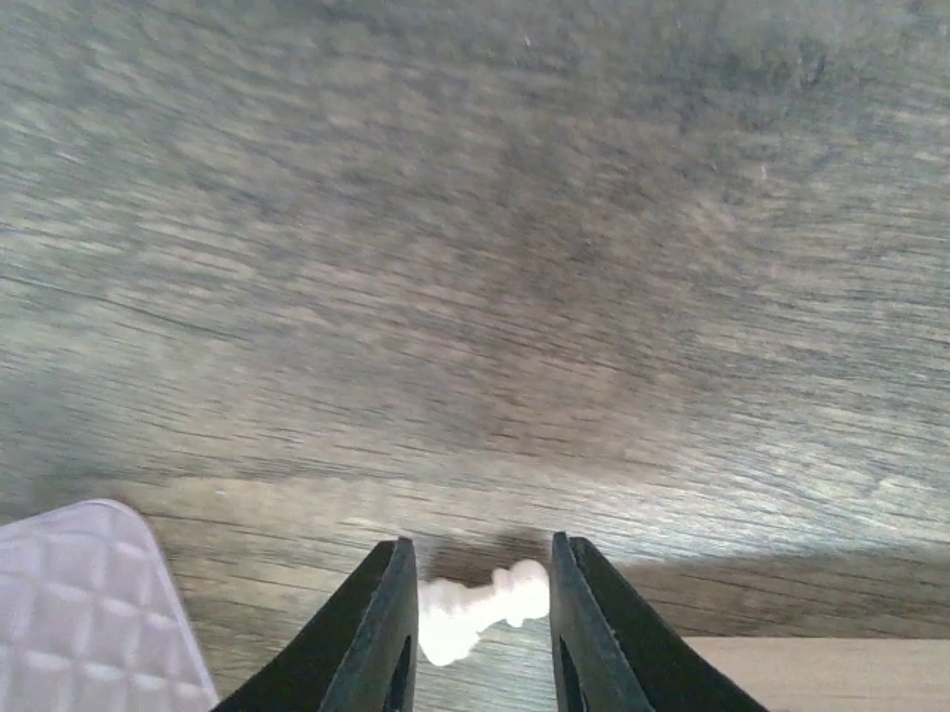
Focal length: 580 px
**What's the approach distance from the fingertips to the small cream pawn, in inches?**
around 0.7 in

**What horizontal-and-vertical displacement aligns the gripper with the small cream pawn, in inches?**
left by 0.2 in / down by 1.1 in

